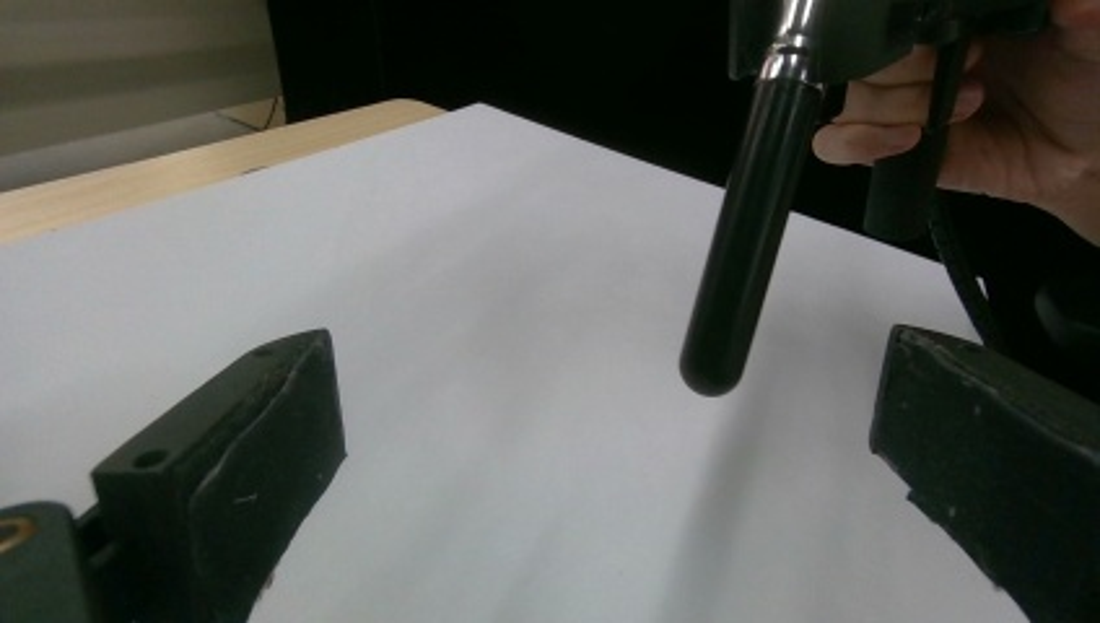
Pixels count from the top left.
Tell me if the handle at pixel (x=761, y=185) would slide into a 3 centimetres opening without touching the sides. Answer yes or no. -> Yes
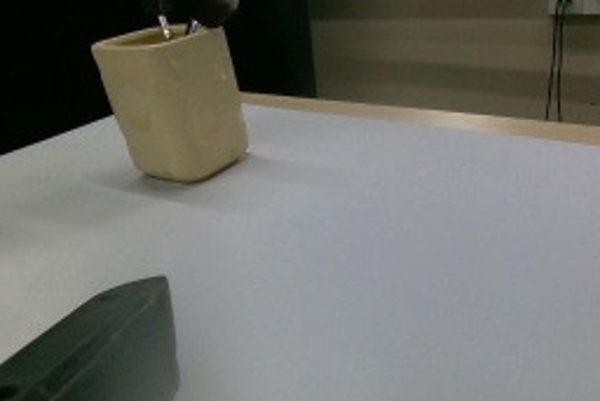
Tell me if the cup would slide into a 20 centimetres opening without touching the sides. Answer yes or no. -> Yes
